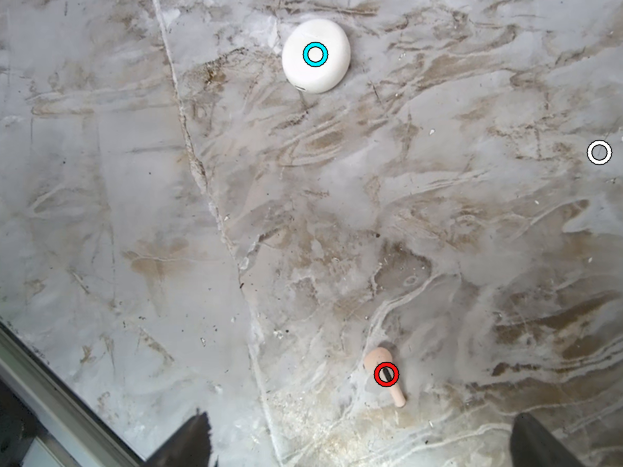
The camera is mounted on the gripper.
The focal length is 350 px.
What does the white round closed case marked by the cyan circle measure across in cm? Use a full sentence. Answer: In reality, the white round closed case marked by the cyan circle is 4.8cm wide.
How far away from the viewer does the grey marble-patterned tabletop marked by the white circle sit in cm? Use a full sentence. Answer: The grey marble-patterned tabletop marked by the white circle is at a depth of 20.3cm.
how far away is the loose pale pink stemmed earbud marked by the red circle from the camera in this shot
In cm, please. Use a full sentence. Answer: The distance from the camera to the loose pale pink stemmed earbud marked by the red circle is 20.5cm.
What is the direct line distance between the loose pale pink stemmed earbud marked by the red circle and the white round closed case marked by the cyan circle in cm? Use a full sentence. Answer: Taking depth into account, the loose pale pink stemmed earbud marked by the red circle and the white round closed case marked by the cyan circle are 20.1cm apart.
